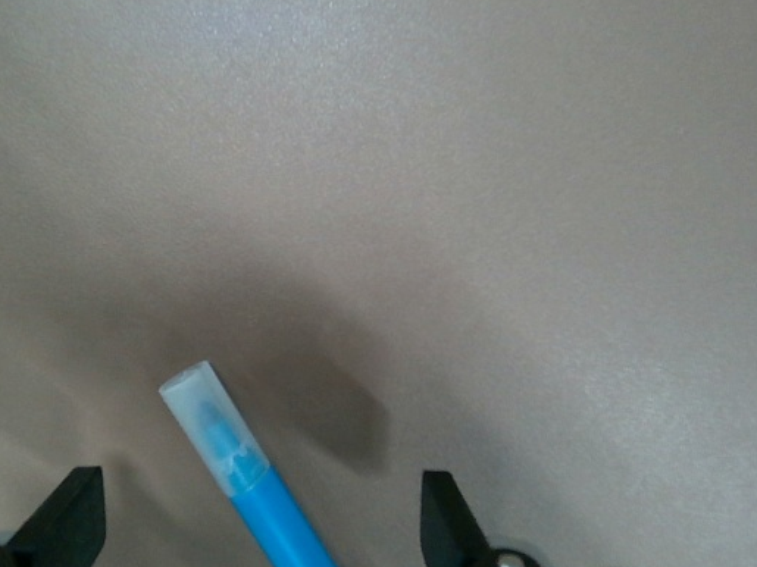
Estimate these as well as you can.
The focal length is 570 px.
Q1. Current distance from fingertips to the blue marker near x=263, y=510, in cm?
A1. 0.7 cm

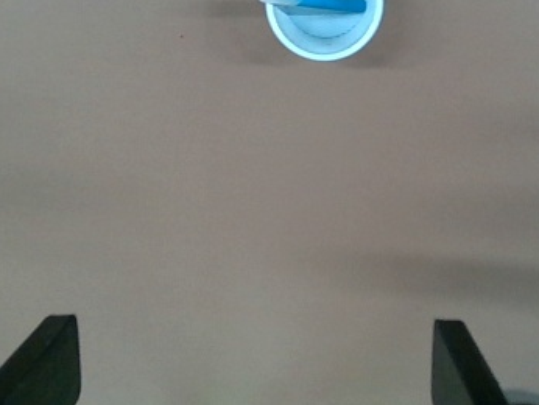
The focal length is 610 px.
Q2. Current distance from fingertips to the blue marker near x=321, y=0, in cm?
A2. 36.7 cm

